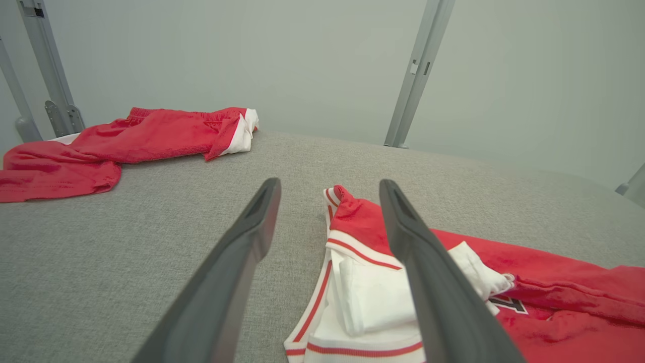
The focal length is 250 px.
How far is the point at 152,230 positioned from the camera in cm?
22.7

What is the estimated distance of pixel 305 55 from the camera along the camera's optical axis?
0.664 meters

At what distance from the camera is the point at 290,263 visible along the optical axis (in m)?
0.219

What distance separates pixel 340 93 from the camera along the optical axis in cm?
71.8

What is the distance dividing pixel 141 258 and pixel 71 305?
5.2 cm

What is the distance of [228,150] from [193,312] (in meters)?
0.305

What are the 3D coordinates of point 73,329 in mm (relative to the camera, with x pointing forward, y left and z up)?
(156, 169, -107)

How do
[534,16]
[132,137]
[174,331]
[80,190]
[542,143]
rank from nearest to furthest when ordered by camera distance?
[174,331], [80,190], [132,137], [534,16], [542,143]

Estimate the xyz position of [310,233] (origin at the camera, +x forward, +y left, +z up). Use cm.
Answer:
(25.0, 1.2, -6.1)

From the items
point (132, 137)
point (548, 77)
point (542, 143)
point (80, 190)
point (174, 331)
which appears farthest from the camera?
point (542, 143)

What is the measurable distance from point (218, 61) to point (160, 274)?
2.065 ft

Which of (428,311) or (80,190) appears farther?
(80,190)

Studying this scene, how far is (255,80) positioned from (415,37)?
453 mm

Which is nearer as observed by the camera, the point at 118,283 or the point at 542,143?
the point at 118,283

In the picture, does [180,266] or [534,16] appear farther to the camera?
[534,16]

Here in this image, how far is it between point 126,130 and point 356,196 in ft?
1.000

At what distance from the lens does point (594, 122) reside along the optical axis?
0.784m

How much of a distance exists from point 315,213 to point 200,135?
0.193m

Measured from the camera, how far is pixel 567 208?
0.373 m

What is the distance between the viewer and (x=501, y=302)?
0.214m

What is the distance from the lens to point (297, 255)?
0.227 m

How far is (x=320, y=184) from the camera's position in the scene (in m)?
0.320

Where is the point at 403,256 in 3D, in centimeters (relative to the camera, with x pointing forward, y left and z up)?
(8.0, -2.7, -2.7)
